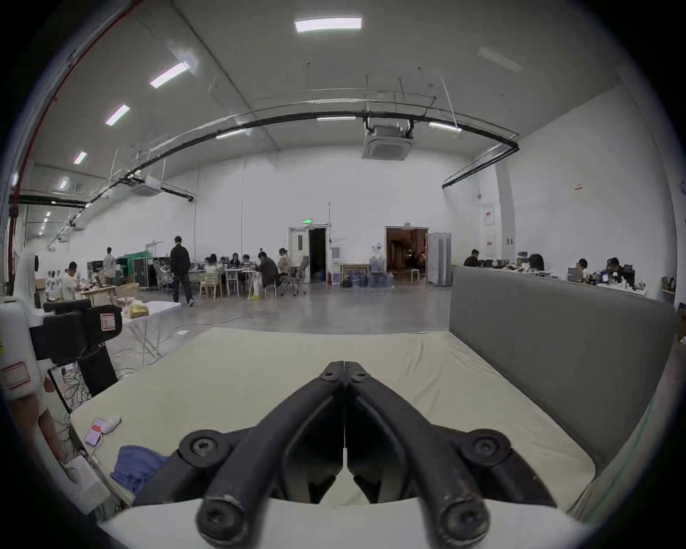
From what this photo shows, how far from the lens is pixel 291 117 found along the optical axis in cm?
296.3

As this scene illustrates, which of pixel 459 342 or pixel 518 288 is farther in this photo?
pixel 459 342

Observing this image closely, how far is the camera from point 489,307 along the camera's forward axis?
920 millimetres

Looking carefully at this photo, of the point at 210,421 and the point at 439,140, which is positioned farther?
the point at 439,140

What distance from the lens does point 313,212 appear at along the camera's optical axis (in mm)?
7043

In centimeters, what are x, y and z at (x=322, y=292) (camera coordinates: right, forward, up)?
(-59.7, 580.4, -50.9)

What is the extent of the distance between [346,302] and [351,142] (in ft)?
19.461

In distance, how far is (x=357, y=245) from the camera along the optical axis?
714.3cm

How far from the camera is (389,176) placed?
689.6 cm

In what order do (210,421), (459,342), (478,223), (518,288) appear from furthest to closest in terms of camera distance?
(478,223) > (459,342) > (518,288) > (210,421)

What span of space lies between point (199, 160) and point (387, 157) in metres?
7.641

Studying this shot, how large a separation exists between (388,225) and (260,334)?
6.477 metres

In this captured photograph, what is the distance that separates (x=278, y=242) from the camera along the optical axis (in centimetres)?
714.1

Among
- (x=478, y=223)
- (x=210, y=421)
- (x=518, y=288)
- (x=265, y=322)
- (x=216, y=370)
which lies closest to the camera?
(x=210, y=421)

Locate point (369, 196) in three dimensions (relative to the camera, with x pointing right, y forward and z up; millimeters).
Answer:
(969, 6980, 2828)

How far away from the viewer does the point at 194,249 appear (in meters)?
7.134

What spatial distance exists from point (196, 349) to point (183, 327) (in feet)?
7.372

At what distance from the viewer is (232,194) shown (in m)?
6.957

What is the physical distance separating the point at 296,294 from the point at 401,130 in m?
4.718

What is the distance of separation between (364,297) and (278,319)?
2.428 meters

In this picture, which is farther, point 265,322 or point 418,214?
point 418,214

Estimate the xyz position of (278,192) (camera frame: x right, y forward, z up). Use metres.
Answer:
(-2.420, 6.969, 3.066)

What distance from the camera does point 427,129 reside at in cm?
528.6
